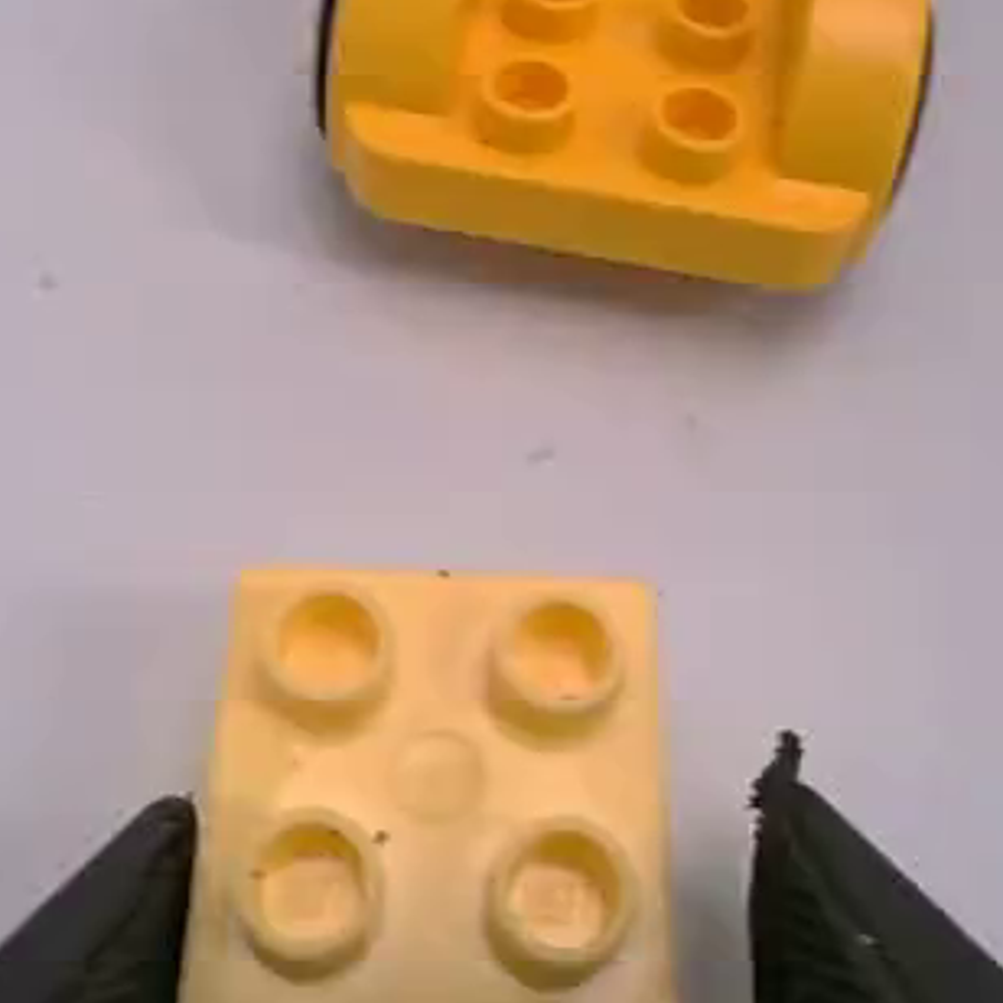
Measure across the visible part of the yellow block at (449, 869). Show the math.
Physical size ≈ 3.0 cm
Opposite edges: (197, 869), (665, 869)
Size in pixels = 665 − 197 = 468 px
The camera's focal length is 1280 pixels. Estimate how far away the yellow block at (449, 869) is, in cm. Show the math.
Depth = focal length × physical size / size in pixels = 1280 × 3.0 / 468 = 8.2 cm
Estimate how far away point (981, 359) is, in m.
0.134
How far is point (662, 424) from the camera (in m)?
0.127
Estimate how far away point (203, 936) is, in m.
0.079
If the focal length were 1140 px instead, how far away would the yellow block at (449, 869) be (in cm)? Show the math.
Depth = focal length × physical size / size in pixels = 1140 × 3.0 / 468 = 7.3 cm
